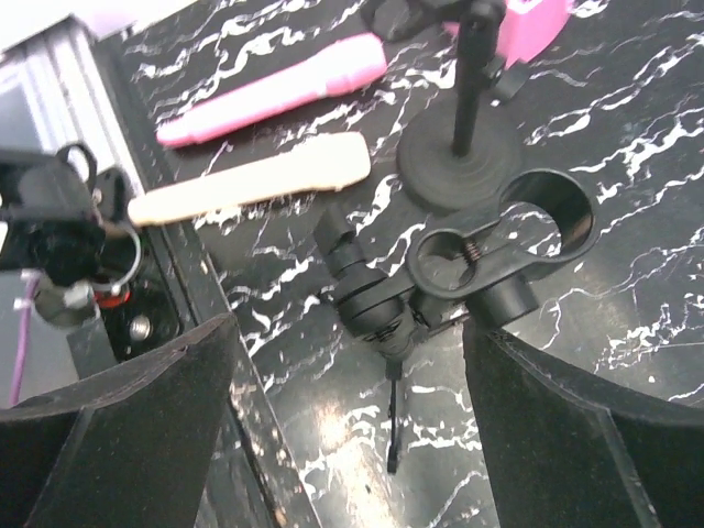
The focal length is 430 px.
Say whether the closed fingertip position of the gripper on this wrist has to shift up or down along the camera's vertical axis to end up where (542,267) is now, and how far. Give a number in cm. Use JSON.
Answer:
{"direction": "up", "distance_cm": 2.0}

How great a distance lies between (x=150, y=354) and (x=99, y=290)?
36.1 cm

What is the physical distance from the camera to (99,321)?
0.417 meters

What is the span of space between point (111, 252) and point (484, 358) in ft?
1.185

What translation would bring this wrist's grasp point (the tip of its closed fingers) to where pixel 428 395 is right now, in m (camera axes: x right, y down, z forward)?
(0.065, 0.086, 0.210)

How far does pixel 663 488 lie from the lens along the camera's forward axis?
2.23 inches

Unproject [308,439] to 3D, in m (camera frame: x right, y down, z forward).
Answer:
(-0.037, 0.145, 0.365)

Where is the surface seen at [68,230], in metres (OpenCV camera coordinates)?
(-0.205, -0.027, 0.308)

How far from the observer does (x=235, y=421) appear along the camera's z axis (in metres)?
0.385

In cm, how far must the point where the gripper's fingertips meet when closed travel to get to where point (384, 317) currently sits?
6.3

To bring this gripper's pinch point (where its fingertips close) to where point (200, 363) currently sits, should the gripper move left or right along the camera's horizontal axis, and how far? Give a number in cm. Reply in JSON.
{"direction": "left", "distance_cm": 3.9}

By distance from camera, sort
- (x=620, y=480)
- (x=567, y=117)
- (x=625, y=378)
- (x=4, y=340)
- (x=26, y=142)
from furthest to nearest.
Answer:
(x=26, y=142) → (x=4, y=340) → (x=567, y=117) → (x=625, y=378) → (x=620, y=480)

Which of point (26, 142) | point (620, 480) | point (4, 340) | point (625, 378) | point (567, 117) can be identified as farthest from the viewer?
point (26, 142)

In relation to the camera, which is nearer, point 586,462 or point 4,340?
point 586,462

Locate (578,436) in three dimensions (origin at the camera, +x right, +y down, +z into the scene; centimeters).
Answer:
(3.9, 2.9, 7.3)

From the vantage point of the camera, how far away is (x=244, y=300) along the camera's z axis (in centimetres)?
40.1

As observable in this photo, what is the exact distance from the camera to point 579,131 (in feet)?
1.278

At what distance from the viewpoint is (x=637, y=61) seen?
0.396 metres

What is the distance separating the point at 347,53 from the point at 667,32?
29.9cm

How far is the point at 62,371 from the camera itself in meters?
0.413

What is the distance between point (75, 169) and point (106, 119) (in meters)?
0.171

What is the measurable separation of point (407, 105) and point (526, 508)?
38.9cm

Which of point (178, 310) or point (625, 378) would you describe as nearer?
point (625, 378)

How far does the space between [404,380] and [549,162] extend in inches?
9.20

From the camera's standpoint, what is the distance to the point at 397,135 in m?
0.415

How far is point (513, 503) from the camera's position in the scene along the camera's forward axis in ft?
0.337
